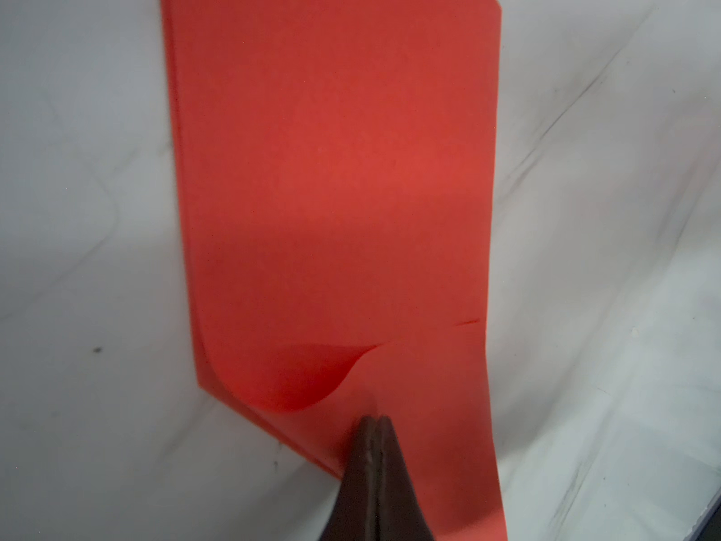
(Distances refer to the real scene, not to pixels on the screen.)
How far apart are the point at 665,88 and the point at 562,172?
4.78 inches

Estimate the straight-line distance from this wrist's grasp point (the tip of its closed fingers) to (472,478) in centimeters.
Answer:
5.5

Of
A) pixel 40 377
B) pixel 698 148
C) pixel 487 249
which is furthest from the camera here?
pixel 698 148

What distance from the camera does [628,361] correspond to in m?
0.173

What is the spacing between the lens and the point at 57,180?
64mm

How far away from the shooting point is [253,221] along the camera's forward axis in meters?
0.080

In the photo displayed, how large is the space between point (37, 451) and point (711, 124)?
1.250 feet

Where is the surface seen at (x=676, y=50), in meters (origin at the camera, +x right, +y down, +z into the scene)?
(0.201, -0.131, 0.179)

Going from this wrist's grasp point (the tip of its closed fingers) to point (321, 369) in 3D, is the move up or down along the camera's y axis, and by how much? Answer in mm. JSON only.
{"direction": "up", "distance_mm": 22}

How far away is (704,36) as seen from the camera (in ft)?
0.644

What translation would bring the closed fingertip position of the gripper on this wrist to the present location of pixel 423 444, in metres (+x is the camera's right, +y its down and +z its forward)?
(0.019, 0.009, 0.013)

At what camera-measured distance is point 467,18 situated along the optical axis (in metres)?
0.106

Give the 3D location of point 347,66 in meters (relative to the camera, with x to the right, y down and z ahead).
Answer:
(-0.004, -0.056, 0.087)

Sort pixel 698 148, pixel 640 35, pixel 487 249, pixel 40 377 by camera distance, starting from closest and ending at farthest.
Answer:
pixel 40 377 < pixel 487 249 < pixel 640 35 < pixel 698 148

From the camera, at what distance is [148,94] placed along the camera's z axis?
2.71 inches

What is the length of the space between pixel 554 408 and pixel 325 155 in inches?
5.93

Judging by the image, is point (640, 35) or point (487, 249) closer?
point (487, 249)

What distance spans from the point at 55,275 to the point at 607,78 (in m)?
0.226

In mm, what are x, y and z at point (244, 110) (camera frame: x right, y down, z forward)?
(-29, -38, 77)

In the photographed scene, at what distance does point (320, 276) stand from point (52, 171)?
2.36 inches

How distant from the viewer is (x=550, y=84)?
0.419 ft

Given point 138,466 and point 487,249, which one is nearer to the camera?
point 138,466

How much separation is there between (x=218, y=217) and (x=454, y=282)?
80mm

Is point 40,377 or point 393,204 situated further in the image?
point 393,204

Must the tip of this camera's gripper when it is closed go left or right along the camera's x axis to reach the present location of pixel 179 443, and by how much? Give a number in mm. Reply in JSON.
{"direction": "left", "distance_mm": 48}

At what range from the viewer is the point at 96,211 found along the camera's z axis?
0.219 ft

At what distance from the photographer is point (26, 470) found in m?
0.066
